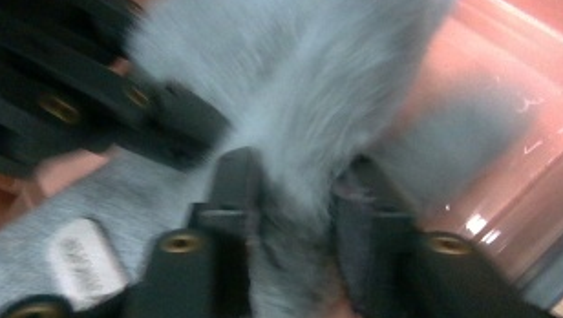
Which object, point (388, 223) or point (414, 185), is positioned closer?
point (388, 223)

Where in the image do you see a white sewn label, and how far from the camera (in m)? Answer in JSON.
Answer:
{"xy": [79, 262], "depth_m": 0.093}

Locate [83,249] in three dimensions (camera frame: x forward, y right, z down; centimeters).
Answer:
(9.4, -4.9, 2.2)

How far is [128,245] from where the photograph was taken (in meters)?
0.096

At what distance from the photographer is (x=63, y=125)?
3.34 inches

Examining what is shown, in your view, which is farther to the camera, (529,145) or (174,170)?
(529,145)

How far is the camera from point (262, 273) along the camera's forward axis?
0.322 feet

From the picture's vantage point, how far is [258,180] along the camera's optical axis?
0.097m

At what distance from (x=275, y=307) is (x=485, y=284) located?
5.3cm

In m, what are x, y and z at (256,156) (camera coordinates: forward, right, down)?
(0.101, -0.007, -0.001)

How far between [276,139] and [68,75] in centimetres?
5.2

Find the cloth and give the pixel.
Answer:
(304,55)

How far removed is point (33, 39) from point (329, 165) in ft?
0.249

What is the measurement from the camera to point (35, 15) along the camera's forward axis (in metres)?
0.110

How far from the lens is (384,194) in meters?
0.085

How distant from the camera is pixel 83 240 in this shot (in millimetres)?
95

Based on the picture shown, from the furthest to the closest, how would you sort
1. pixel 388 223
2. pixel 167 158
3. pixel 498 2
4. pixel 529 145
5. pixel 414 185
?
pixel 498 2 → pixel 529 145 → pixel 414 185 → pixel 167 158 → pixel 388 223

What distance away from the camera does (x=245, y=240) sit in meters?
0.074
